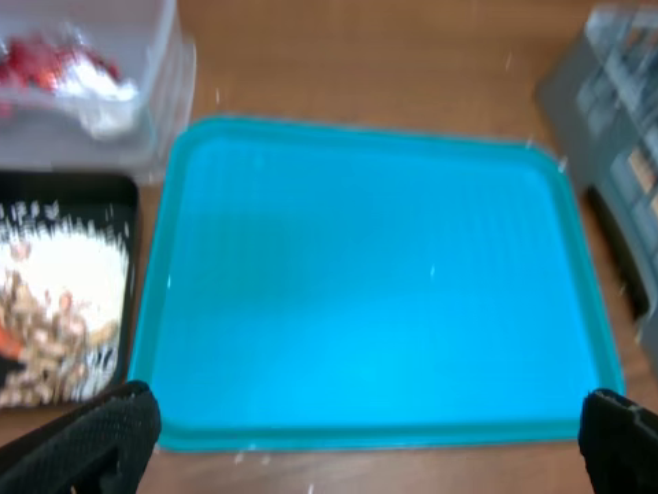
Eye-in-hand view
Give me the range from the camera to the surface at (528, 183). Around 0.475 meters.
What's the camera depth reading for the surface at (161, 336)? Roughly 0.366 meters.
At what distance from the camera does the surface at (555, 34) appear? 0.599 meters or so.
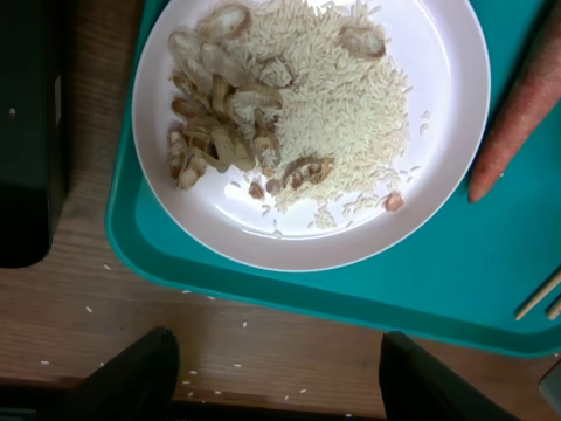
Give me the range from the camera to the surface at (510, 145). Around 0.216 meters.
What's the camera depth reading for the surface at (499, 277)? Roughly 0.306 meters.
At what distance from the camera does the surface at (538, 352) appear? 0.342 meters or so.
